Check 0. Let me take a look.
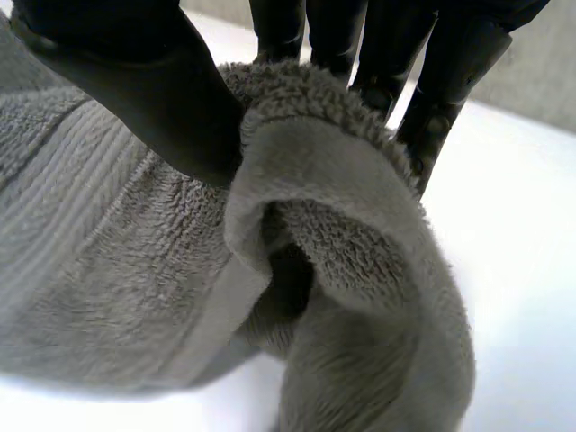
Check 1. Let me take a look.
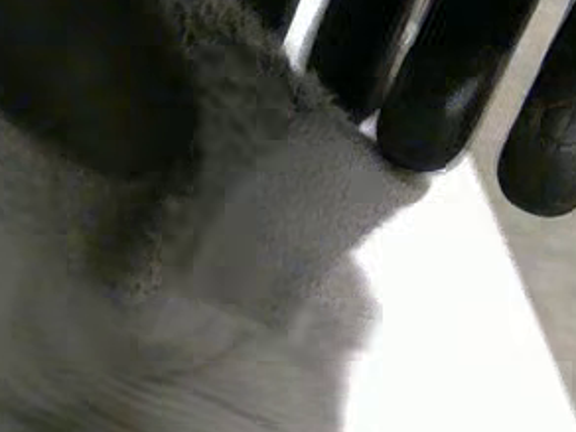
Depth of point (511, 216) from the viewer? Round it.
28 inches
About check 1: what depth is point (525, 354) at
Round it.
23 inches
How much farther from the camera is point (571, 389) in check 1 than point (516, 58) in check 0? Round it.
5 inches
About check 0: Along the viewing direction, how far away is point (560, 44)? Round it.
18 inches
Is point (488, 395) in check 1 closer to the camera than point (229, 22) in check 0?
Yes
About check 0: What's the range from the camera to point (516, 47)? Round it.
19 inches
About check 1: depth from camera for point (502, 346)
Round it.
21 inches
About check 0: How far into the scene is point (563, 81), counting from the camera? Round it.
19 inches
